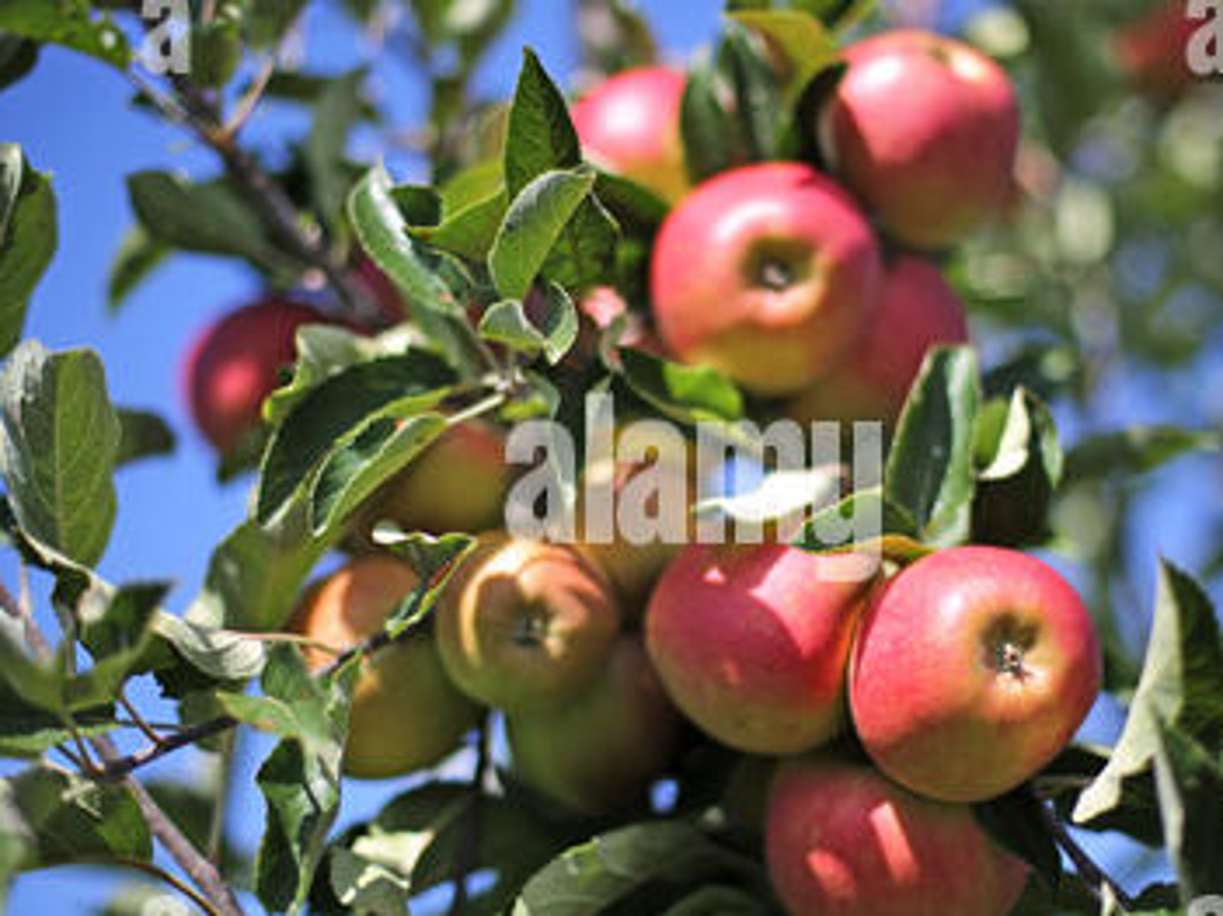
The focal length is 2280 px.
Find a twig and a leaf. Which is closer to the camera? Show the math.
Twig: pixel (465, 848), depth ≈ 71.5 cm
Leaf: pixel (1168, 691), depth ≈ 58.9 cm
Comparison: 58.9 < 71.5
Answer: leaf
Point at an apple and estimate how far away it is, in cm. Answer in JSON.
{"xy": [883, 868], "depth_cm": 63.9}
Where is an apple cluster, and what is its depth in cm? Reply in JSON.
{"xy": [768, 611], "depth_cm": 64.3}
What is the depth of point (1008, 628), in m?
0.619
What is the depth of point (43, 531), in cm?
64.3
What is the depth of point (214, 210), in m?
0.784
